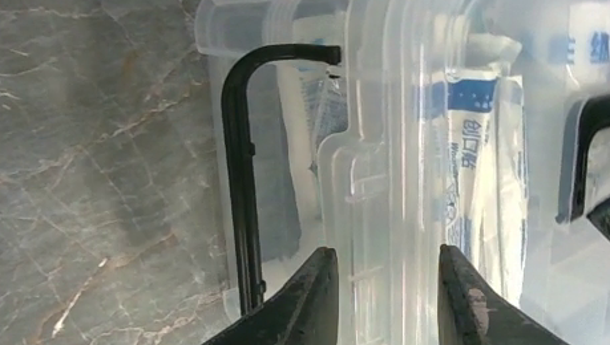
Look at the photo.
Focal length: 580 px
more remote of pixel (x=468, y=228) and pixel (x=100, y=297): Pixel (x=100, y=297)
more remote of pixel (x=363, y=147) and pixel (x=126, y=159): Pixel (x=126, y=159)
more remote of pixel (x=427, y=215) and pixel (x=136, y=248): Pixel (x=136, y=248)
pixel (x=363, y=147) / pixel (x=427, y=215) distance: 0.025 m
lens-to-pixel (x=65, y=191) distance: 0.223 m
